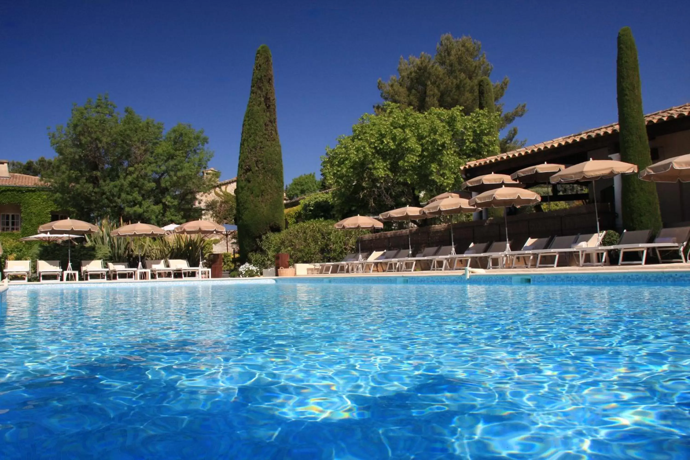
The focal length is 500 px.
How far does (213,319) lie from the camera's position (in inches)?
274

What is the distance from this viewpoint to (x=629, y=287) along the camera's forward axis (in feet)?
30.8

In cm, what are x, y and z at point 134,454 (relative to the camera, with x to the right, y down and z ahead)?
(-93, 99, 221)

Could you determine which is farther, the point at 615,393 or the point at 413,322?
the point at 413,322

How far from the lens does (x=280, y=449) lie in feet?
7.39

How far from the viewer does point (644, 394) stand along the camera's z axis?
113 inches

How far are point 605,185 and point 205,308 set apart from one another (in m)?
15.7

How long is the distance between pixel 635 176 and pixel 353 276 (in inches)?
326

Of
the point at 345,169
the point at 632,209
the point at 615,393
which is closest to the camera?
the point at 615,393

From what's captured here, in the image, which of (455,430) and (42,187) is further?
(42,187)

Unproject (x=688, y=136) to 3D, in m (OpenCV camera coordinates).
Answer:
(10.89, -2.98, 15.84)

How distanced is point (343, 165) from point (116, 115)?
12.8 m

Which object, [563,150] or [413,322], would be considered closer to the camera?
[413,322]

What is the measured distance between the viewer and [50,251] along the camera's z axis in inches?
832

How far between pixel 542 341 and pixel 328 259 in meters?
16.3

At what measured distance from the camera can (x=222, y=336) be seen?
5344 mm

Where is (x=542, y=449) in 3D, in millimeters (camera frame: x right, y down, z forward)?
(859, 957, 2174)

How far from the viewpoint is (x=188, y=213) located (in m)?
27.8

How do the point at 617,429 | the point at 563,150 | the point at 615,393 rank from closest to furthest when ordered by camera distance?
the point at 617,429, the point at 615,393, the point at 563,150

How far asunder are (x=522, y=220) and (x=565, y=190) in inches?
585

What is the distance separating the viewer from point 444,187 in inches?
833

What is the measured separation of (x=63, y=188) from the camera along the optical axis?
80.2ft

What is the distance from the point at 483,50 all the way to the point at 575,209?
20.0 metres
